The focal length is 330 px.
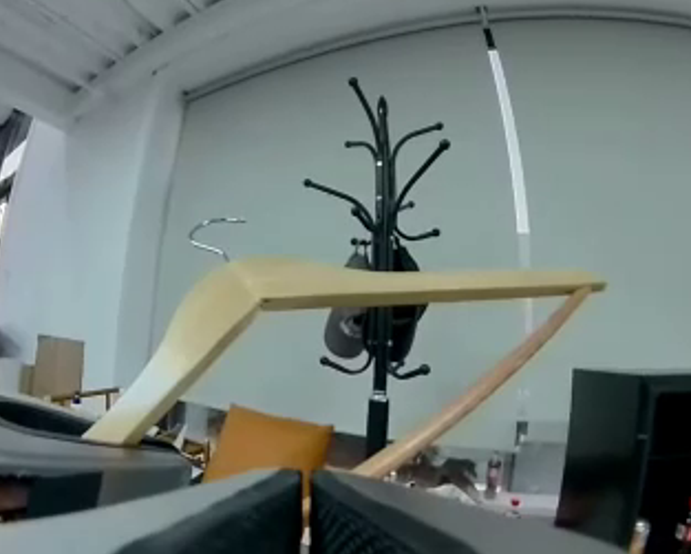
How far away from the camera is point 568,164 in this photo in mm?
1136

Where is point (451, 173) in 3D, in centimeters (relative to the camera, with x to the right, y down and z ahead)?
(41.4, -40.3, 127.1)

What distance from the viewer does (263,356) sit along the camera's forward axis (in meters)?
1.36

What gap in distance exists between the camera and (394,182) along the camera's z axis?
32.68 inches

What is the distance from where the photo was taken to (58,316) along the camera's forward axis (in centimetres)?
165.9

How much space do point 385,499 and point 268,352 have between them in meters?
1.34

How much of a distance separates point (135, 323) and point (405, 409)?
1.38 metres

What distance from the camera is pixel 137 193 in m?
1.58

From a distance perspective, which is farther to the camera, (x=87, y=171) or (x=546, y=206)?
(x=87, y=171)

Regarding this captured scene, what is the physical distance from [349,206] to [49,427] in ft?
4.35

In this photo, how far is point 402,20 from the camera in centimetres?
146.3

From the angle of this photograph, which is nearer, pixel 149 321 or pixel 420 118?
pixel 420 118

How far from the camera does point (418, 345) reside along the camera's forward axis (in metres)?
1.18

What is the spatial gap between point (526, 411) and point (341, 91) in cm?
154.6

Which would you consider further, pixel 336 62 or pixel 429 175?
pixel 336 62

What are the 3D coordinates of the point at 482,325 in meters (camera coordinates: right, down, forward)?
(0.476, 0.162, 1.124)

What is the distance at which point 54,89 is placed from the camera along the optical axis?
1898 mm
